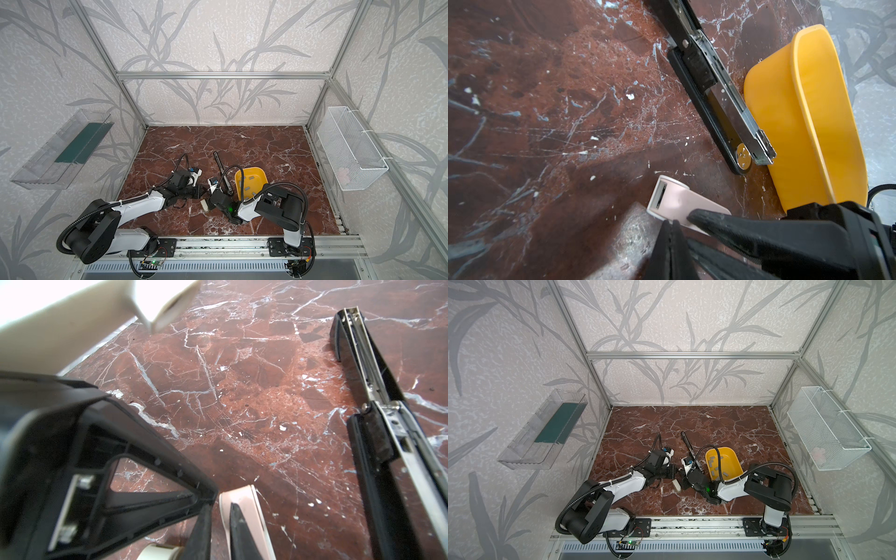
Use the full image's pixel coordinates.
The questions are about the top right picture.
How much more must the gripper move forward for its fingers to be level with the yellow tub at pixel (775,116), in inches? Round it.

4 in

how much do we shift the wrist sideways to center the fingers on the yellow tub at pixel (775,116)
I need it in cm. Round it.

12 cm to the right

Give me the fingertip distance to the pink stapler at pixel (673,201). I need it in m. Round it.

0.02 m

